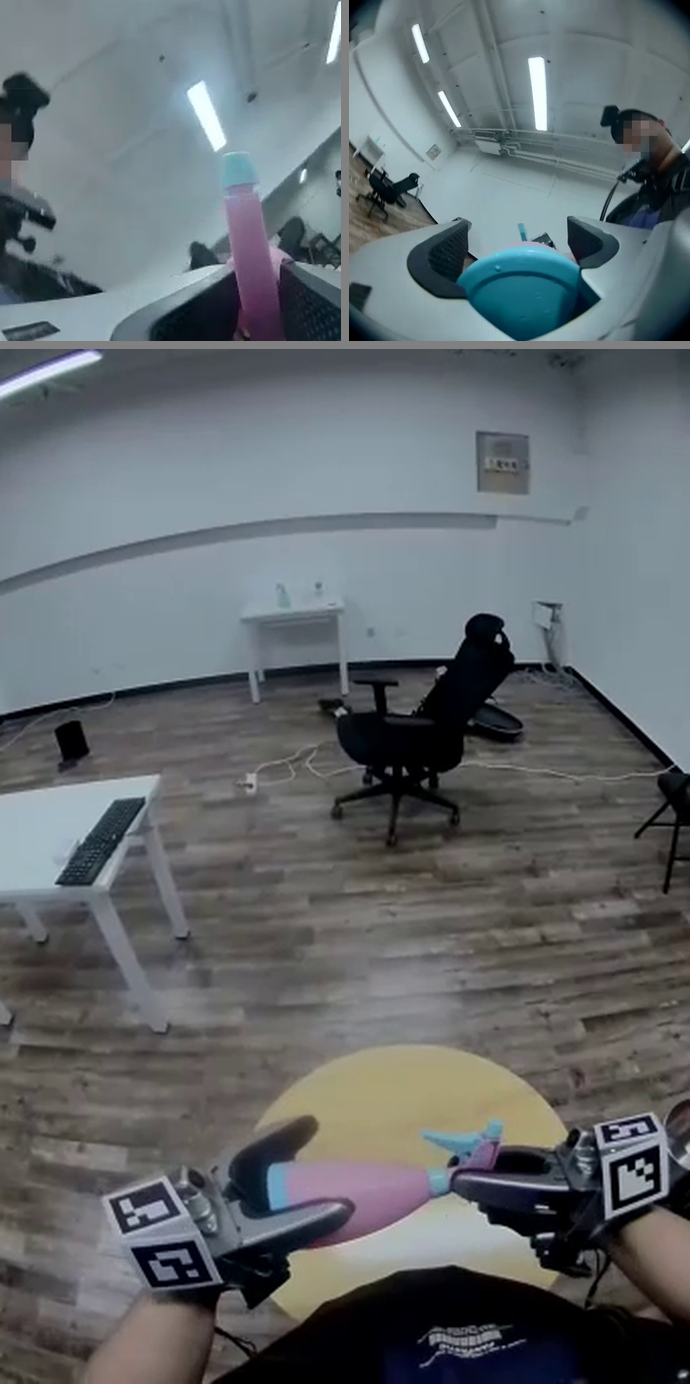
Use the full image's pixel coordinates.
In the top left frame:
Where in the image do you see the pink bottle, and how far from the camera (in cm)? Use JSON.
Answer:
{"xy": [248, 243], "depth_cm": 9.2}

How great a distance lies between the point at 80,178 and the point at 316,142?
177.57 inches

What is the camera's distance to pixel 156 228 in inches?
179.52

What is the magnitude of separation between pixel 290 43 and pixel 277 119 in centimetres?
174.3

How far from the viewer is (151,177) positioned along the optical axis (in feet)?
13.789

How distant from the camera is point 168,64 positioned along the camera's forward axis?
9.583 ft

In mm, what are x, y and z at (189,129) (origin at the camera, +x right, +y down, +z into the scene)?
(316, -710, 3834)

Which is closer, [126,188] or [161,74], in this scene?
[161,74]

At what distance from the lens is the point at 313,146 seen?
150.05 inches

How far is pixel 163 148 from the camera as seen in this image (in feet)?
12.777

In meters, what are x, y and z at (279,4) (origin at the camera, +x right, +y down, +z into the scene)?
(1.472, -2.619, 2.505)

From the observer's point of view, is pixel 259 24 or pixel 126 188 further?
pixel 126 188

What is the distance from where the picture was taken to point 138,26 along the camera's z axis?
2416mm

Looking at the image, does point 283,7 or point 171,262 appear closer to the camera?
point 283,7

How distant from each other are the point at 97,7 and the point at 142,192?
3.101 metres

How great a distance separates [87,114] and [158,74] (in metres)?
1.095

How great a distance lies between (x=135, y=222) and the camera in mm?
4482

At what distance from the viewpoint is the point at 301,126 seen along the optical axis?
4.036 metres
